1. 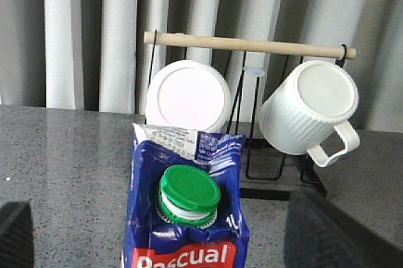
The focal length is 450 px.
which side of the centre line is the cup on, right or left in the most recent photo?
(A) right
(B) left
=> (A) right
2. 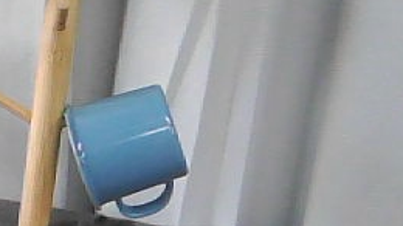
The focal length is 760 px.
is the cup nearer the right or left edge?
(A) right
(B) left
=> (B) left
